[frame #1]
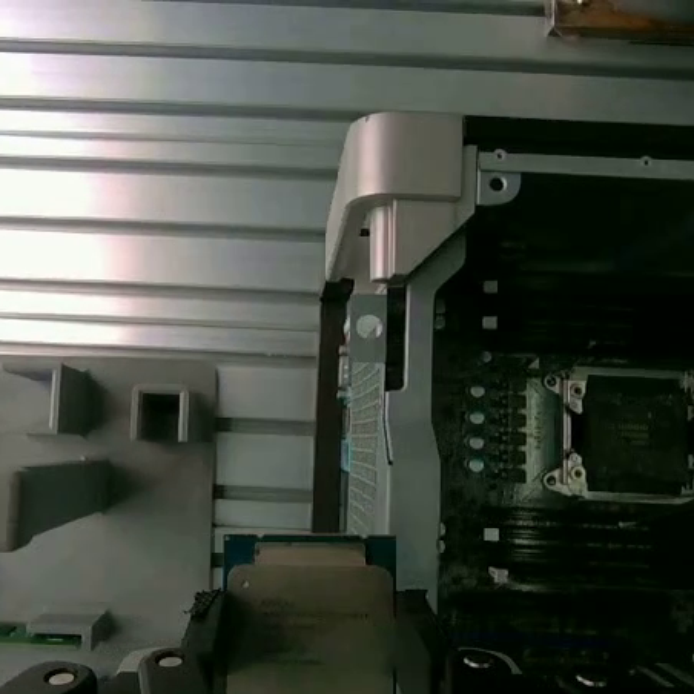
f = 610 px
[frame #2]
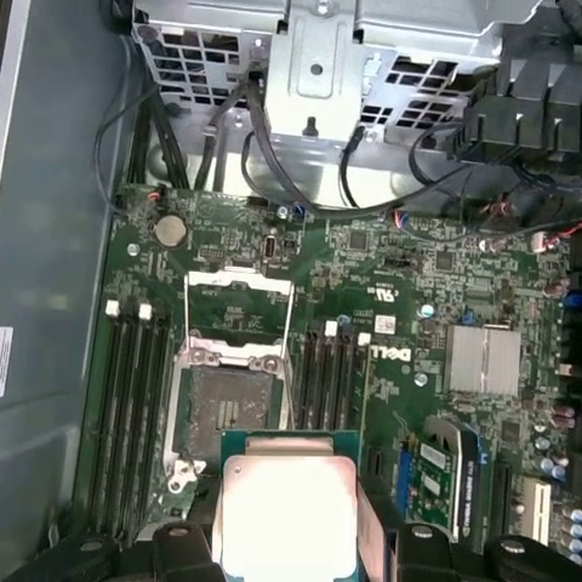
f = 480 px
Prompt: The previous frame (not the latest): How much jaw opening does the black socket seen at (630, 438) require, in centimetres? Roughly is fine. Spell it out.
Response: six centimetres

